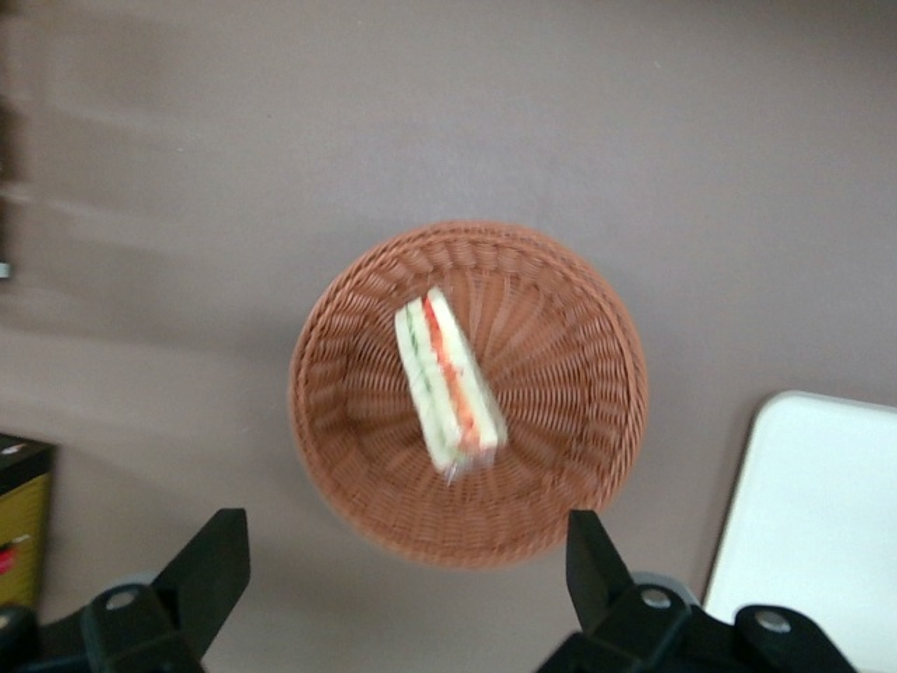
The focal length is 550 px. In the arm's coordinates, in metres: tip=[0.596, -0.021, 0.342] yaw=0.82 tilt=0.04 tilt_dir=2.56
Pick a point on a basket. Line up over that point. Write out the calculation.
Basket: at (550, 330)
Spot straight below the gripper: (436, 373)
Gap right in the image ~ 0.097 m
Gap up in the image ~ 0.022 m
Image right, in the arm's axes = (cos(yaw), sin(yaw)) = (cos(0.82), sin(0.82)) = (0.682, 0.731)
Image up, in the arm's axes = (-sin(yaw), cos(yaw)) = (-0.731, 0.682)
Move = gap right * image right + gap up * image up = 0.097 * (0.682, 0.731) + 0.022 * (-0.731, 0.682) = (0.050, 0.086) m
New position = tip + move = (0.596, -0.021) + (0.050, 0.086) = (0.646, 0.065) m
Length of the move = sqrt(0.050**2 + 0.086**2) = 0.099 m
Already lined up (within 0.02 m)? 0.099 >= 0.02, so no
